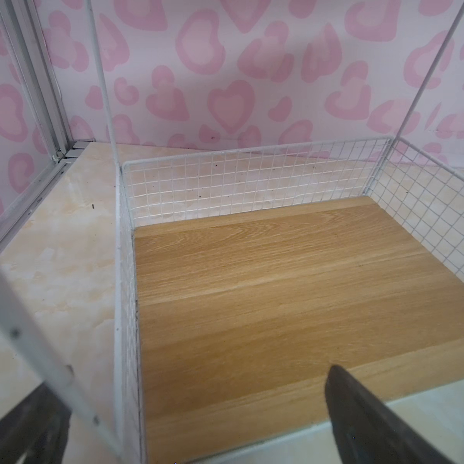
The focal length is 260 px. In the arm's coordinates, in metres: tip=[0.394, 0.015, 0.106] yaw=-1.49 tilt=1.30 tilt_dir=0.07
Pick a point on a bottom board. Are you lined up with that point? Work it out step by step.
Bottom board: pixel (275, 294)
Going straight down, the gripper lands at: (190, 442)
Gap right in the image ≈ 0.072 m
Gap up in the image ≈ 0.094 m
Image right, in the arm's axes = (cos(yaw), sin(yaw)) = (cos(-1.49), sin(-1.49)) = (0.081, -0.997)
Image up, in the arm's axes = (-sin(yaw), cos(yaw)) = (0.997, 0.081)
Move = gap right × image right + gap up × image up = 0.072 × (0.081, -0.997) + 0.094 × (0.997, 0.081) = (0.100, -0.064) m
Goal = tip + move = (0.394, 0.015) + (0.100, -0.064) = (0.494, -0.049) m
Length of the move = √(0.100² + (-0.064)²) = 0.119 m
Lined up (within 0.02 m)? 0.119 ≥ 0.02, so no
